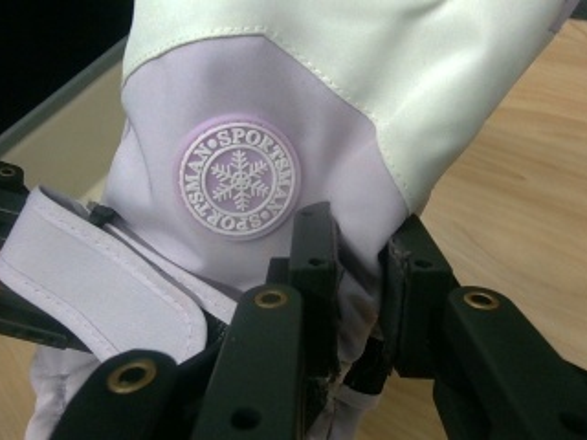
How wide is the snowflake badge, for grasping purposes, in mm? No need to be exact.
27 mm

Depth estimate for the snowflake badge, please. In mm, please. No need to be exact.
90 mm

